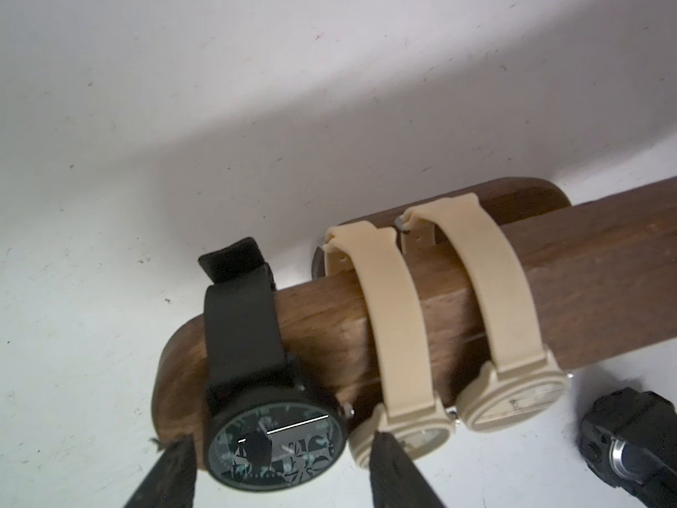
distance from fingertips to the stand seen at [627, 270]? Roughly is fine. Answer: Approximately 11 cm.
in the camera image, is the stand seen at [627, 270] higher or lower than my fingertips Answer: Higher.
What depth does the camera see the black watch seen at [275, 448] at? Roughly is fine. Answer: Approximately 10 cm.
